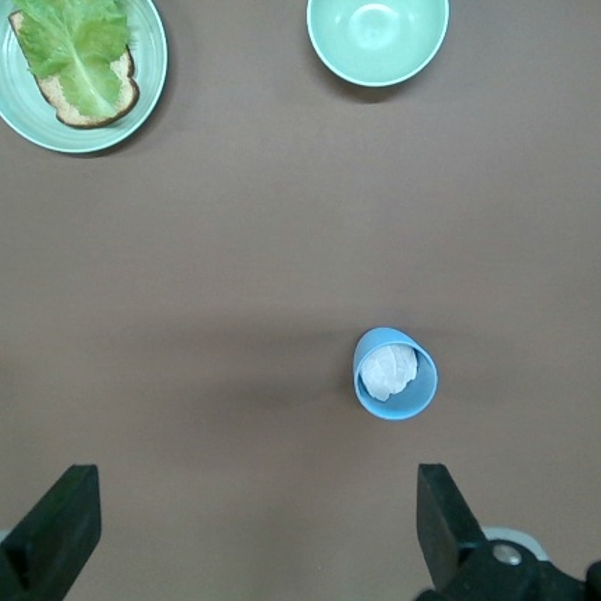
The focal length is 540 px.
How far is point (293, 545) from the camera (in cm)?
65.3
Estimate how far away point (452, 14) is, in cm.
56.3
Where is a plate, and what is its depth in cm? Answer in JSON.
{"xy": [9, 84], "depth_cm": 57.2}
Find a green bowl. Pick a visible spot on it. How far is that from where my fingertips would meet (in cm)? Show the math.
Where the fingertips would meet: at (260, 476), depth: about 16.4 cm
Green bowl: at (378, 0), depth: about 55.0 cm
Ahead = object depth - fingertip depth = 55.0 - 16.4 = 38.6 cm
Right of the fingertips: about 9.6 cm
Down from the fingertips: about -34.0 cm
Straight-line distance = sqrt(ahead^2 + right^2 + down^2) = sqrt(38.6^2 + 9.6^2 + (-34.0)^2) = 52.3 cm
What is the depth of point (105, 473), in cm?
64.6
